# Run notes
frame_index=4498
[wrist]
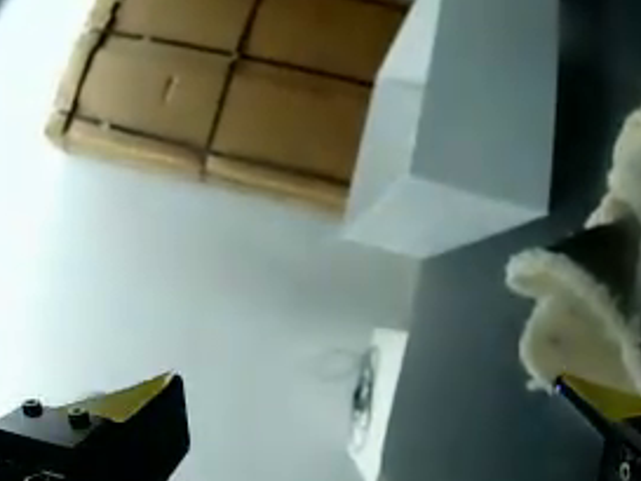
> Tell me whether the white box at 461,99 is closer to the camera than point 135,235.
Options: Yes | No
Yes
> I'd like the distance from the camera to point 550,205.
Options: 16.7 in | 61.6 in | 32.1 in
16.7 in
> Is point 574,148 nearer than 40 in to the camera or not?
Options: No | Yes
Yes
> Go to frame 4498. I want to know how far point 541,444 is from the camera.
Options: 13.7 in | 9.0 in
13.7 in
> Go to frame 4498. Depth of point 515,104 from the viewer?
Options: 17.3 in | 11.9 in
17.3 in
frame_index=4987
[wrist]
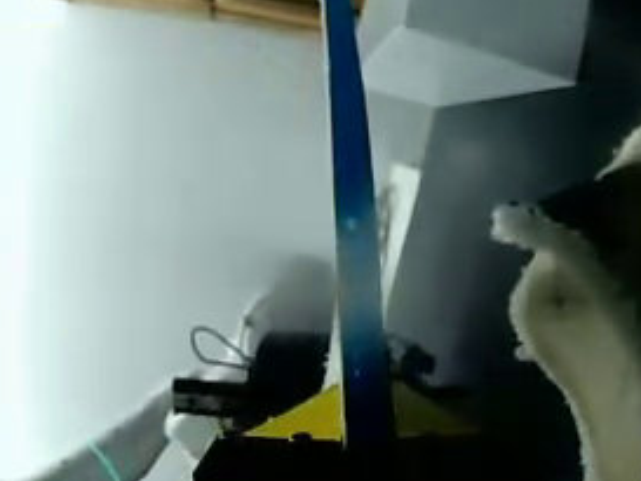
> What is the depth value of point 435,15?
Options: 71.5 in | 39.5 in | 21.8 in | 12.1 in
12.1 in
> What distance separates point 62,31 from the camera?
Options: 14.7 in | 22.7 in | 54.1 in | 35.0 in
54.1 in
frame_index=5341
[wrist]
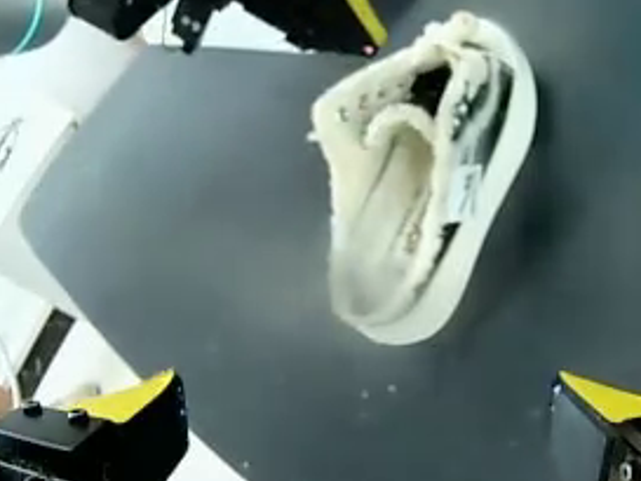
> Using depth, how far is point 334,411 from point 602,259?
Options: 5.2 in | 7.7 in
7.7 in
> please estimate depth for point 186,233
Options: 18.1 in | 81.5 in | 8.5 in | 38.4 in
18.1 in
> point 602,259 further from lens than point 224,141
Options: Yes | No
No
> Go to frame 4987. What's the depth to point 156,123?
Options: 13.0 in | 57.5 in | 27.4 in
57.5 in
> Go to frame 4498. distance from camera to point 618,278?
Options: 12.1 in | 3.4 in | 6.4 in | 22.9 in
6.4 in
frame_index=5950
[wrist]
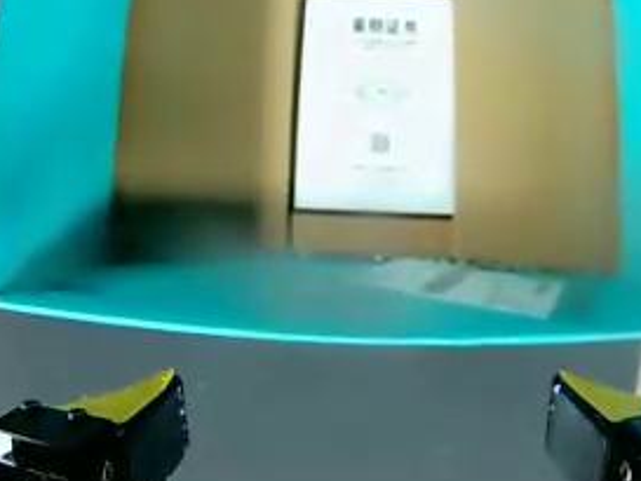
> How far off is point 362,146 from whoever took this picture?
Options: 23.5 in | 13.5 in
13.5 in
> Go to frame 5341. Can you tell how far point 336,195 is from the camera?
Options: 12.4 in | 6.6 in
12.4 in
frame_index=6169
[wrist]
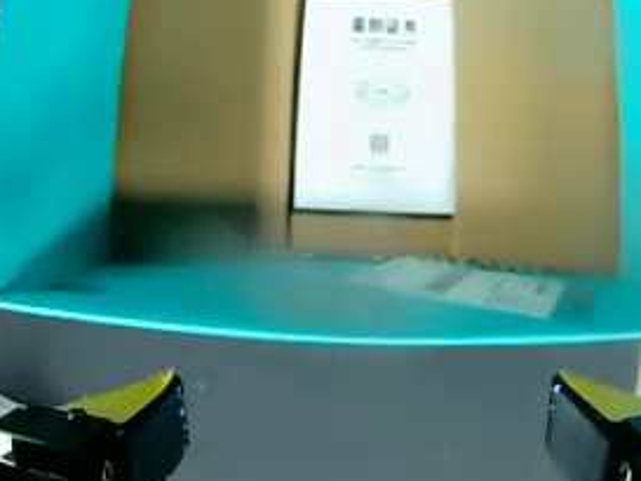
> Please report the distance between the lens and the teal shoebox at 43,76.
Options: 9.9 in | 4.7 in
9.9 in
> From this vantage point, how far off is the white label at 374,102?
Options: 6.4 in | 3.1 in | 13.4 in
13.4 in
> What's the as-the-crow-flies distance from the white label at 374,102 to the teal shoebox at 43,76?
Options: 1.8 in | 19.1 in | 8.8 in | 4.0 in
8.8 in
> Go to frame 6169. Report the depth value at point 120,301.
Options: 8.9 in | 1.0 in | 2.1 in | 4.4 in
8.9 in
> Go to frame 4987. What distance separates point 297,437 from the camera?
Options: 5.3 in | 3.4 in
3.4 in
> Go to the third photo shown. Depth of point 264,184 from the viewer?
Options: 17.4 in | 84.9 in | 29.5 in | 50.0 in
17.4 in
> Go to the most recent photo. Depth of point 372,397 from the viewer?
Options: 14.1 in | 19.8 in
14.1 in
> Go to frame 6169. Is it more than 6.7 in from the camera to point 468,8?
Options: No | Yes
Yes
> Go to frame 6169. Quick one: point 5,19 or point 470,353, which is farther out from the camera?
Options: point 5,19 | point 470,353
point 470,353
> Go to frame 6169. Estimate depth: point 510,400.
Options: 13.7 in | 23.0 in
13.7 in
